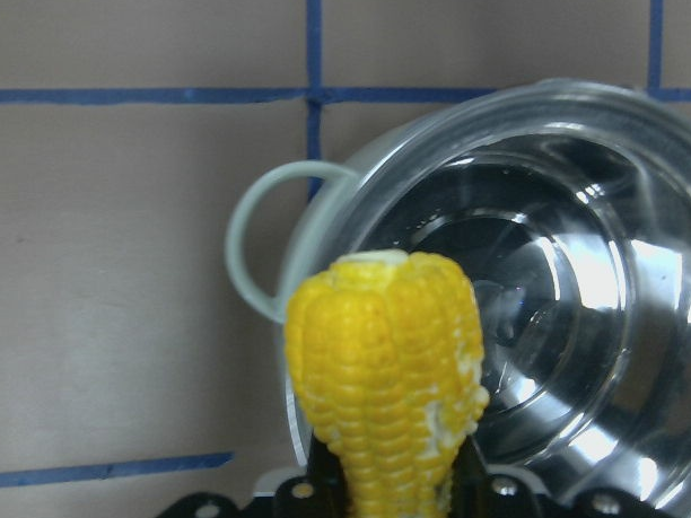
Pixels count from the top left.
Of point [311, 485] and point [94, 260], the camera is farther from point [94, 260].
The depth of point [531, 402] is 33.4 cm.
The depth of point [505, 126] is 21.6 cm.
